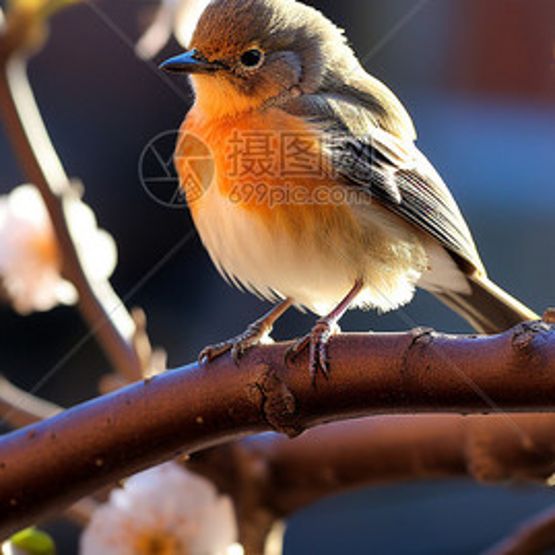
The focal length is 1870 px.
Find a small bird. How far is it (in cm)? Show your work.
Position in the image: (314, 176)
Endpoints: (203, 15), (479, 329)
Size in the image = sqrt((479 - 203)**2 + (329 - 15)**2) = 418 px
True size ~ 11.5 cm
Depth = focal length * true size / size in the image = 1870 * 11.5 / 418 = 51.4 cm
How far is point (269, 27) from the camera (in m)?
0.52
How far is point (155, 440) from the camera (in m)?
0.40
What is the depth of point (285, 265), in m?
0.50
